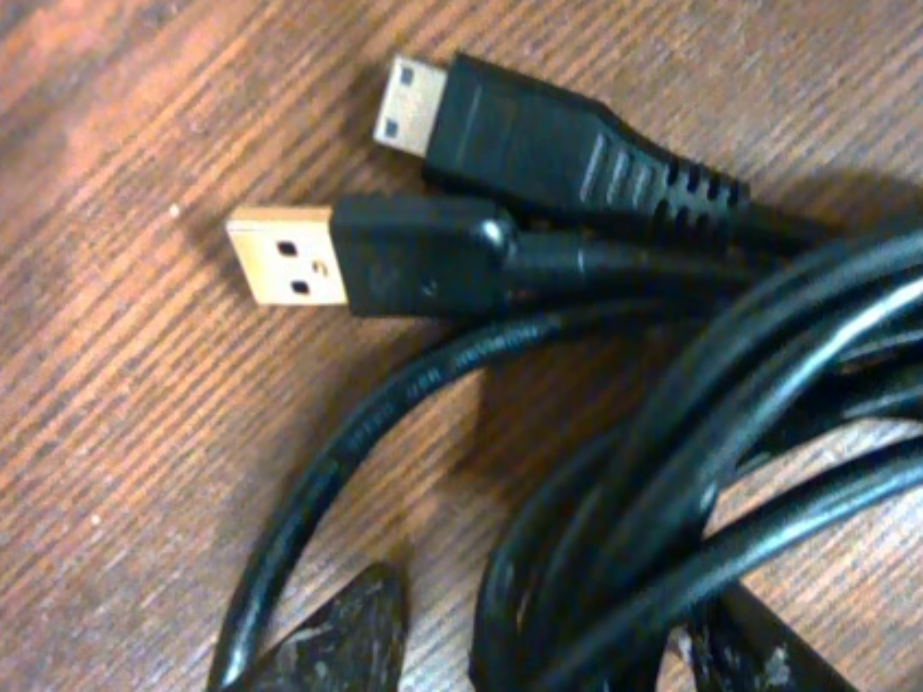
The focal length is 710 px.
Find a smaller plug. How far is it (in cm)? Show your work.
Position in the image: (437, 112)
Endpoints: (385, 97), (765, 228)
Span in the image = sqrt((765 - 385)^2 + (228 - 97)^2) = 402 px
Actual span ≈ 5.0 cm
Depth = focal length * actual span / span in the image = 710 * 5.0 / 402 = 8.8 cm
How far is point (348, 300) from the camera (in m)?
0.089
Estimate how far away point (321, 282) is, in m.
0.088
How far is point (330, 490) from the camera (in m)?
0.094
